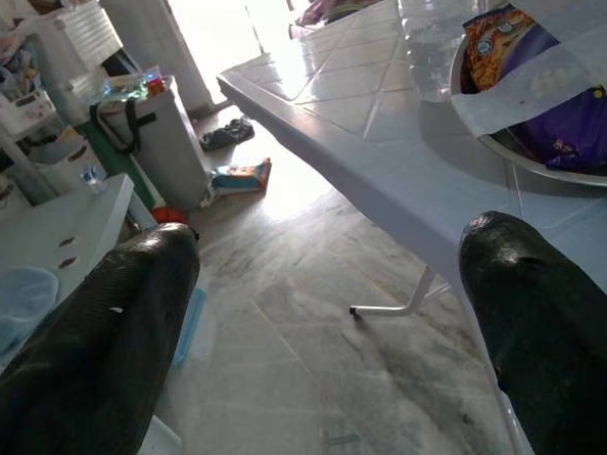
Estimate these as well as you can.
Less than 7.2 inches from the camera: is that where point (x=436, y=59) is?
No.
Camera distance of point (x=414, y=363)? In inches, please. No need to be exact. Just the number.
37
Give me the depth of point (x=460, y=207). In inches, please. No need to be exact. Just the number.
10
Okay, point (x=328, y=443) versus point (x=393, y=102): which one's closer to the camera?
point (x=393, y=102)
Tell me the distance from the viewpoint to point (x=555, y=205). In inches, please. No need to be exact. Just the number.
9
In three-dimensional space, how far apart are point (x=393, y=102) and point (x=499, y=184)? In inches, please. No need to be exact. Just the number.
7
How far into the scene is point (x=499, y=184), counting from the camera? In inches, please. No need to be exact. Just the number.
10
